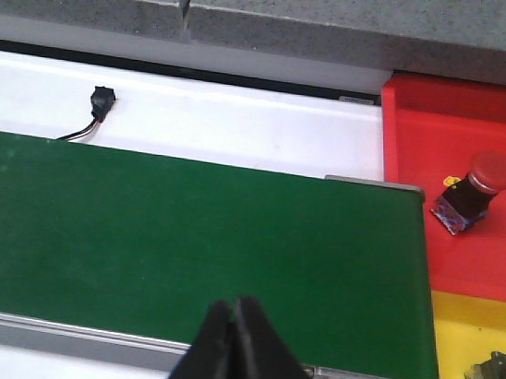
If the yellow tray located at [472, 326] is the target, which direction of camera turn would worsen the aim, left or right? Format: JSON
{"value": "left"}

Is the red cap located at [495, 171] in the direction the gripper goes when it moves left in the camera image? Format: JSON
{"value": "no"}

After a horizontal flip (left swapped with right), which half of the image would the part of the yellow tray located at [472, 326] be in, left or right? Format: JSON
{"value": "left"}

